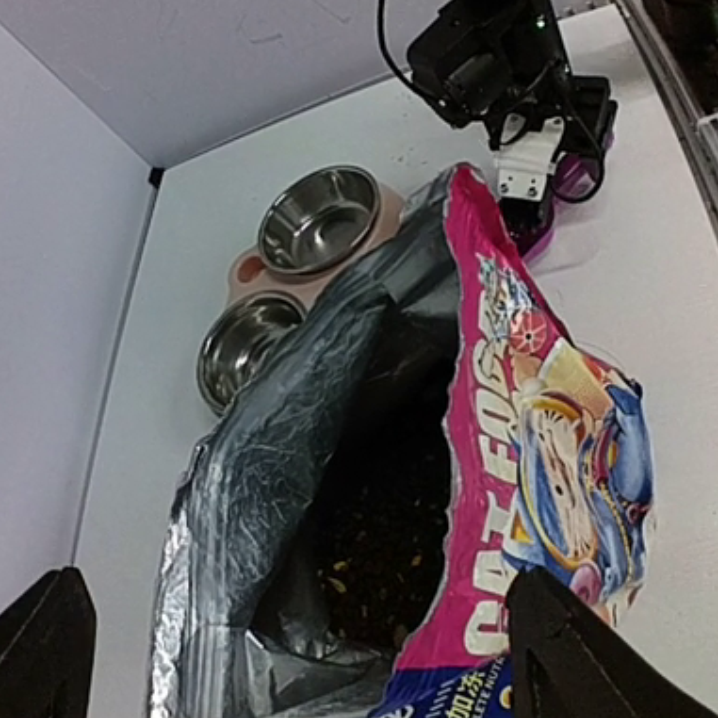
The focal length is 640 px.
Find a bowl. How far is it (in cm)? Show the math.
Location: (321, 219)
Edge pixels: (263, 259), (376, 183)
Span in the image = sqrt((376 - 263)^2 + (259 - 183)^2) = 136 px
Physical span: about 13.9 cm
Depth = focal length * physical span / span in the image = 640 * 13.9 / 136 = 65.4 cm
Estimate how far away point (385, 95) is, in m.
0.798
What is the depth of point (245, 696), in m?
0.227
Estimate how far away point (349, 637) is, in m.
0.354
